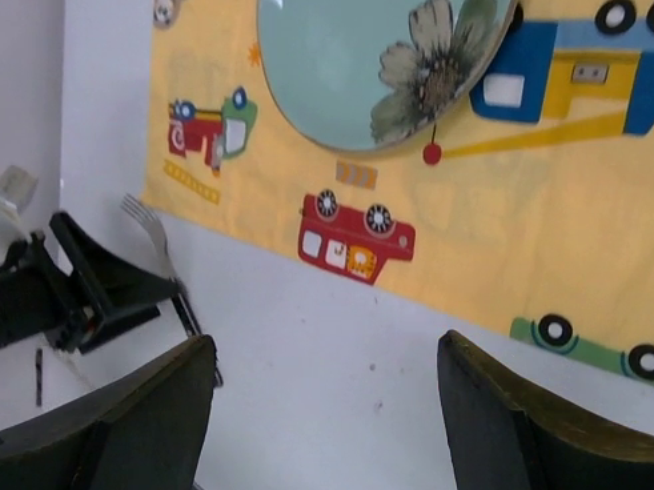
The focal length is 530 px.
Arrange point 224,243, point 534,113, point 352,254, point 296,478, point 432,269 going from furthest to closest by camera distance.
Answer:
1. point 224,243
2. point 296,478
3. point 352,254
4. point 432,269
5. point 534,113

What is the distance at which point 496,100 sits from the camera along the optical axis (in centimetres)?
28.6

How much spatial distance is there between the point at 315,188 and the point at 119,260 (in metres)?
0.197

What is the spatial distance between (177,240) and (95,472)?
0.449 m

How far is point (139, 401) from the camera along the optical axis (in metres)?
0.095

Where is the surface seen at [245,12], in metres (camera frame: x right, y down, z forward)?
(-0.063, -0.181, 0.422)

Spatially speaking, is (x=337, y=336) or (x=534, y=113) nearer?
(x=534, y=113)

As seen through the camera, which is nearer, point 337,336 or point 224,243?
point 337,336

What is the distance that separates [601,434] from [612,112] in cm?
21.9

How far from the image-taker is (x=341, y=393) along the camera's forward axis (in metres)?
0.377

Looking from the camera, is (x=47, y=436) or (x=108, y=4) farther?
(x=108, y=4)

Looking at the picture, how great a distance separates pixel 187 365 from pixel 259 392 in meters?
0.335

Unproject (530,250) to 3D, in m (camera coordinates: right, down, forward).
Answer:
(0.109, 0.003, 0.277)

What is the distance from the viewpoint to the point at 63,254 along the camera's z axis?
0.450 metres

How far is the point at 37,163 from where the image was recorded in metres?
0.695

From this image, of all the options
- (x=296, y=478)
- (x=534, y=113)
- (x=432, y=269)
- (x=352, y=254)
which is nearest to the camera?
(x=534, y=113)

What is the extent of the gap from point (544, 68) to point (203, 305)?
0.347m

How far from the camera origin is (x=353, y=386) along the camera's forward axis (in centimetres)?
36.8

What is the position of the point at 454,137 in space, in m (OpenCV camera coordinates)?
(0.074, -0.061, 0.304)

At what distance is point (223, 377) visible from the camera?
474mm

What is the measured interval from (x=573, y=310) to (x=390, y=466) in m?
0.167

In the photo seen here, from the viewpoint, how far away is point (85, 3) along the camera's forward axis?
2.001 feet

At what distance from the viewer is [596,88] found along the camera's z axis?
25.2cm
